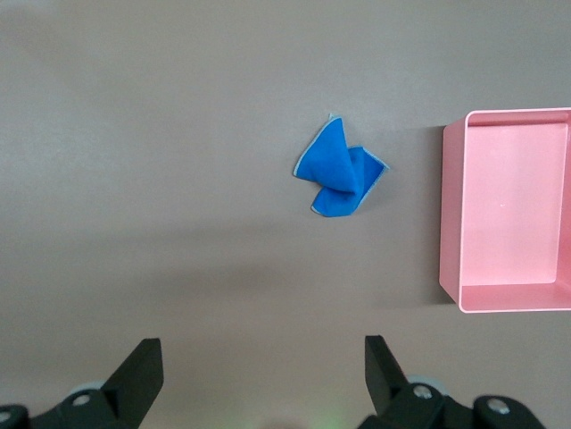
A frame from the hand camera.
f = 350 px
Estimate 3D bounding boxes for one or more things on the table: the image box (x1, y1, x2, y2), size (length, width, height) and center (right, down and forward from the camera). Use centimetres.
1. blue cloth: [294, 117, 388, 217], [14.6, 13.7, 8.4], [8.9, -7.0, 59.2] cm

